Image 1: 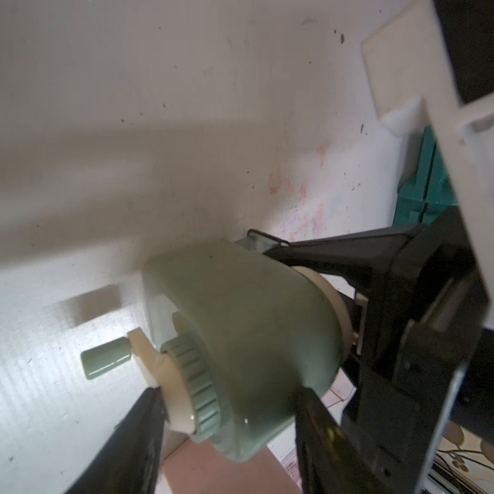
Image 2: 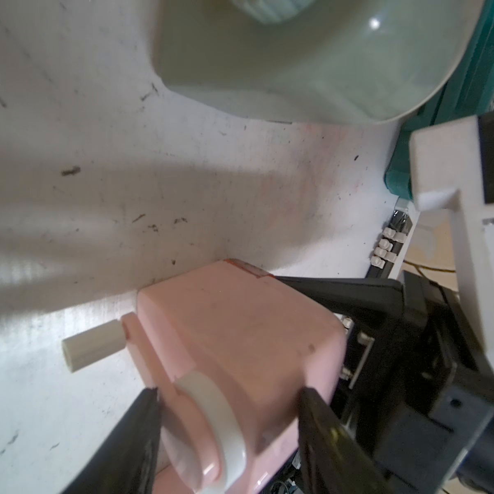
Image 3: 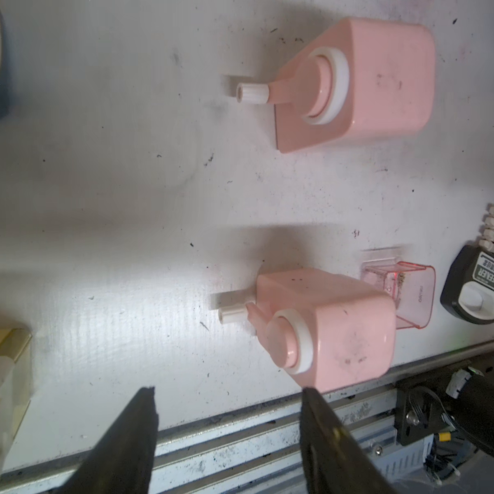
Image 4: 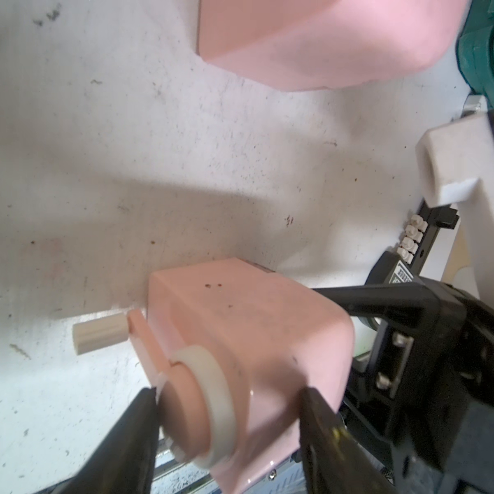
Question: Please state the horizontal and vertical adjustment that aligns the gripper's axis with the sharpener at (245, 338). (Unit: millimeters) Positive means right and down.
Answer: 5, -24

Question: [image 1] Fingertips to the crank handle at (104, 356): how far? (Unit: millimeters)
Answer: 57

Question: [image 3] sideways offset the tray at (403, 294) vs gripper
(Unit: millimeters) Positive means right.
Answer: 168

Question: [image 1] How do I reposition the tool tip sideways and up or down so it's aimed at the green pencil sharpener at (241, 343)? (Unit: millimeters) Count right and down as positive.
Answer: 4, -21

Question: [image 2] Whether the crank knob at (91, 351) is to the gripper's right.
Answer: no

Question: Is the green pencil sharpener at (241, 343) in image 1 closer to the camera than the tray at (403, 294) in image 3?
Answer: yes

